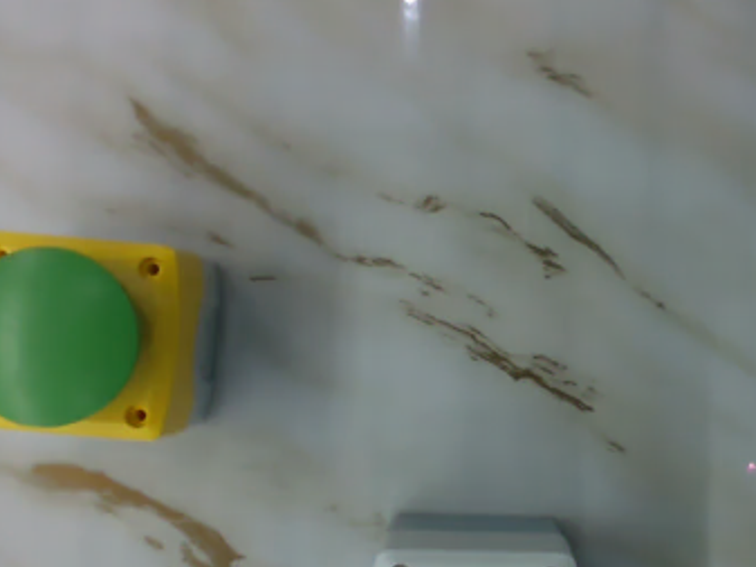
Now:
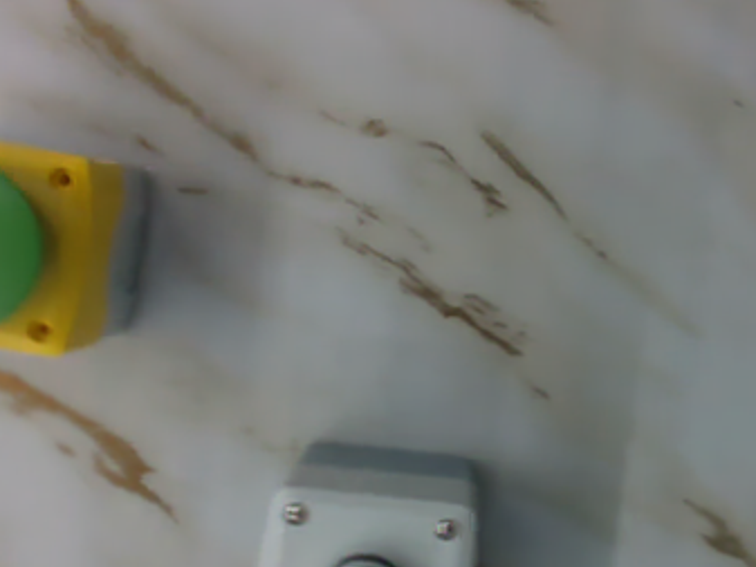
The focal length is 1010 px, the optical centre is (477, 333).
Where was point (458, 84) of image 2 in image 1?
[509, 156]
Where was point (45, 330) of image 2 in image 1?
[142, 415]
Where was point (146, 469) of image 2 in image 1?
[236, 556]
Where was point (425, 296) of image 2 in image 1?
[493, 361]
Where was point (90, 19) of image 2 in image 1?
[157, 124]
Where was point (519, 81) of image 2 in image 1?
[566, 148]
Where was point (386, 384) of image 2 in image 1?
[463, 450]
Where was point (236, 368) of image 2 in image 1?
[315, 447]
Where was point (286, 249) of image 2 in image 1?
[356, 327]
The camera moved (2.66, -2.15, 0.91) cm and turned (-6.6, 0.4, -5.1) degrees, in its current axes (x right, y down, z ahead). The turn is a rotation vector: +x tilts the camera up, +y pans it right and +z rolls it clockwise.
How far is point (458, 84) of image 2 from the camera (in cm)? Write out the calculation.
In image 1: (509, 156)
Lens distortion: small
Corrected for the turn = (509, 156) rotated by (6.6, -0.4, 5.1) degrees = (524, 37)
Disparity in x = 524 - 458 = 66 px
Pixels from centre = 524 - 477 = 47 px
Depth = (focal length * move right - pixels from centre * move ahead) / disparity = (1010 * 2.66 - 47 * 0.91) / 66 = (2686.6 - 42.77) / 66 = 2643.83 / 66 = 40.1 cm
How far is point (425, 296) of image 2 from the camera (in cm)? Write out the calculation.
In image 1: (493, 361)
Lens distortion: small
Corrected for the turn = (493, 361) rotated by (6.6, -0.4, 5.1) degrees = (489, 246)
Disparity in x = 489 - 425 = 64 px
Pixels from centre = 489 - 477 = 12 px
Depth = (focal length * move right - pixels from centre * move ahead) / disparity = (1010 * 2.66 - 12 * 0.91) / 64 = (2686.6 - 10.92) / 64 = 2675.68 / 64 = 41.8 cm
